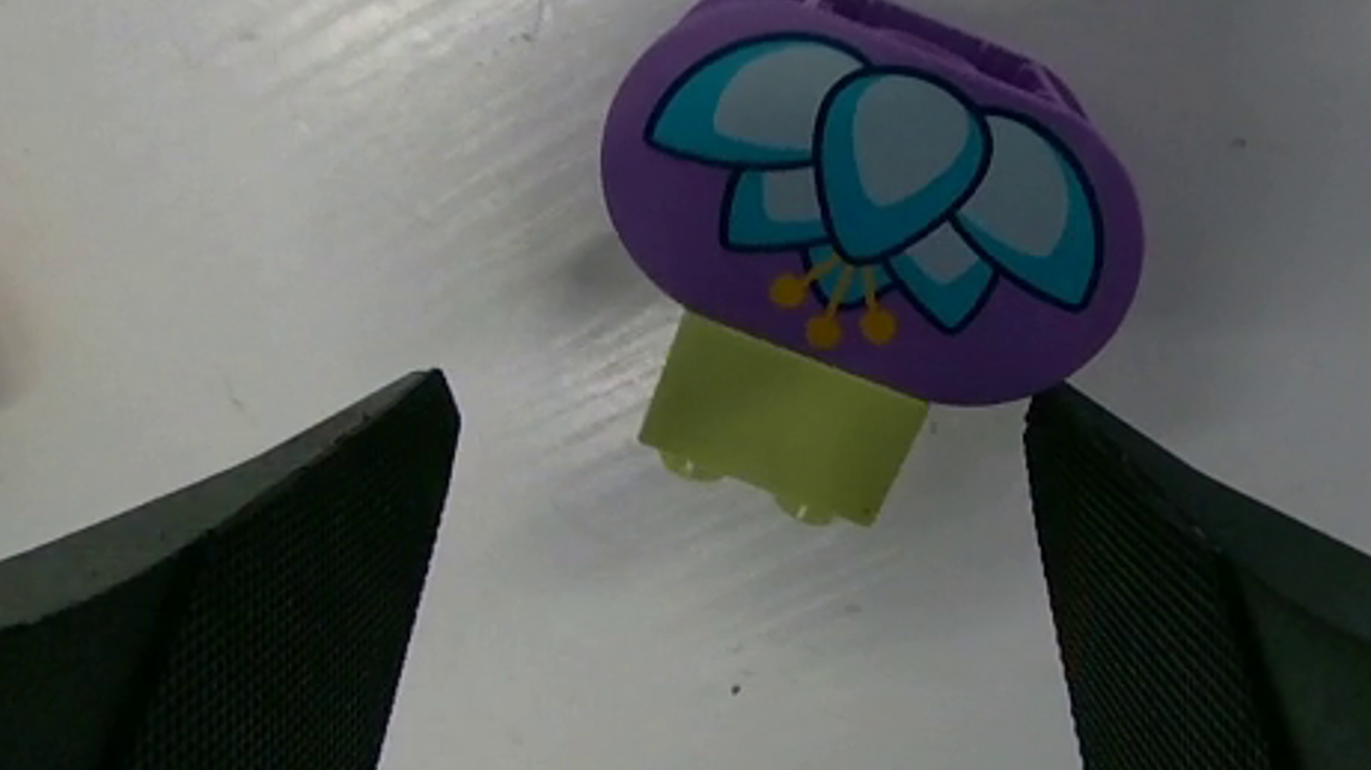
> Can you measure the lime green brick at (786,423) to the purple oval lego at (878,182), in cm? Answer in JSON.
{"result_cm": 3.3}
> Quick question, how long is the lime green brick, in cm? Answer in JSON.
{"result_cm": 3.2}
